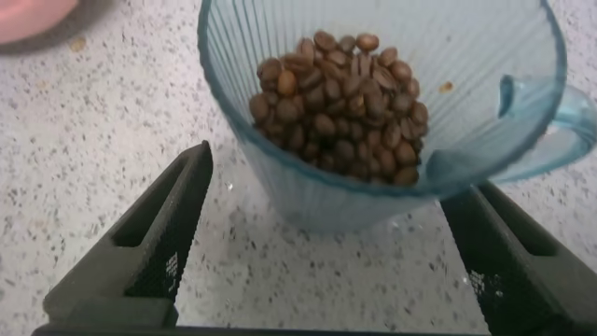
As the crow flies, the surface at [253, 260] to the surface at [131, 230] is 3.2 in.
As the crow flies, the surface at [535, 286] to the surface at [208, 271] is 5.2 in.
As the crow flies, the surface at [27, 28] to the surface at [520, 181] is 11.7 in.
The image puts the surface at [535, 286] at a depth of 2.7 in.
